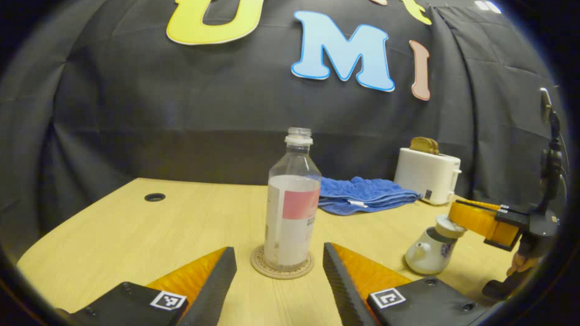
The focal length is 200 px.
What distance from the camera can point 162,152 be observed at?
0.527 m

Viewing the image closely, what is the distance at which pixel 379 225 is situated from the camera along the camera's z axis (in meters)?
0.408

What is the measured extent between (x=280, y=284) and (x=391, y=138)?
0.670 m

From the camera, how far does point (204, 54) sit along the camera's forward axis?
47.8cm

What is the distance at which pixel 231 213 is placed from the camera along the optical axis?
1.376ft

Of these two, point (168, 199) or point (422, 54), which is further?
point (422, 54)

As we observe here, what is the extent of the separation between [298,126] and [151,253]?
52.9 centimetres

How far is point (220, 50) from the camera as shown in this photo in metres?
0.487

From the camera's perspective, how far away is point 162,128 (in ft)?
1.660

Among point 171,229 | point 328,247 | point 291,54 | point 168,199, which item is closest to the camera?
point 328,247

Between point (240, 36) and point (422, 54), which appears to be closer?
point (240, 36)

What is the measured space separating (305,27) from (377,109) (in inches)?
16.14

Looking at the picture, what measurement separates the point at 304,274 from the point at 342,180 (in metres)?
0.475

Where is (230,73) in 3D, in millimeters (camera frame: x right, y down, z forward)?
(-171, -302, 513)

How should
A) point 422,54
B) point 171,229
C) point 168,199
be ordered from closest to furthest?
point 171,229
point 168,199
point 422,54

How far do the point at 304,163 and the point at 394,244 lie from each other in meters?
0.287

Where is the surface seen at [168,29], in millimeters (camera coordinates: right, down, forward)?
(-391, -509, 416)

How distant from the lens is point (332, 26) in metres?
0.533

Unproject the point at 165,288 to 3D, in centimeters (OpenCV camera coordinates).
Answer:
(-6.5, 7.8, 6.9)

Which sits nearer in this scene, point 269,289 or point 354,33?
point 269,289

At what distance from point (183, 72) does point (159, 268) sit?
22.80 inches

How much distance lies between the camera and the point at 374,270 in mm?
97

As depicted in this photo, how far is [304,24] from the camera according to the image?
51.3 centimetres
